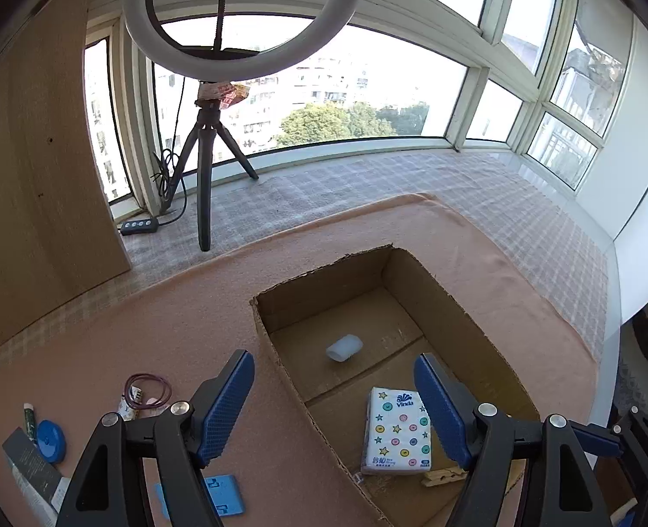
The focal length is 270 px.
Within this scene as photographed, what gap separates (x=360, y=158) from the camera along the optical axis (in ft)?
1.921

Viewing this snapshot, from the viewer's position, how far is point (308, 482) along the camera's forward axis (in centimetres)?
16.8

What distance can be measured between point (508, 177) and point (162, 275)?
3.379ft

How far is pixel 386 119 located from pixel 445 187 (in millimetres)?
244

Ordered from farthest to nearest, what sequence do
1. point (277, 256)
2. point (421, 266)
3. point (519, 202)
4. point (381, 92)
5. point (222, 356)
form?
point (519, 202), point (381, 92), point (277, 256), point (421, 266), point (222, 356)

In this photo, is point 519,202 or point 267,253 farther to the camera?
point 519,202

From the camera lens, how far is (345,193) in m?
0.470

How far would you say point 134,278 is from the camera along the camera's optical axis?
0.288 metres

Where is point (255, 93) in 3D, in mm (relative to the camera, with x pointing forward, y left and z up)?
(413, 128, 318)

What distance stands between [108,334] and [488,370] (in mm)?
416

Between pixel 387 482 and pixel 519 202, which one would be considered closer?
pixel 387 482

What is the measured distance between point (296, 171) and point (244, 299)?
31.0 centimetres

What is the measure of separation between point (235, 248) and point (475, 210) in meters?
0.486

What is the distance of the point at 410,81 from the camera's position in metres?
0.564

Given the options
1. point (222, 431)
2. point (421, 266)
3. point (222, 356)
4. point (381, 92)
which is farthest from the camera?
point (381, 92)

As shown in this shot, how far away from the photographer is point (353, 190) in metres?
0.479

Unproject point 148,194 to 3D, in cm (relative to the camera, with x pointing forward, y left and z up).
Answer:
(34.4, 27.6, 11.3)

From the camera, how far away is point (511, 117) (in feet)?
3.175

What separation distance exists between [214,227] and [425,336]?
32.1 centimetres

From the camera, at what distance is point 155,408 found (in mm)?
174

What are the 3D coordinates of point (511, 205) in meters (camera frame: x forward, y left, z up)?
(0.579, -0.503, 0.166)

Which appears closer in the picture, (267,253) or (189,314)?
(189,314)

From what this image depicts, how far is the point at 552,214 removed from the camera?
63.5 centimetres
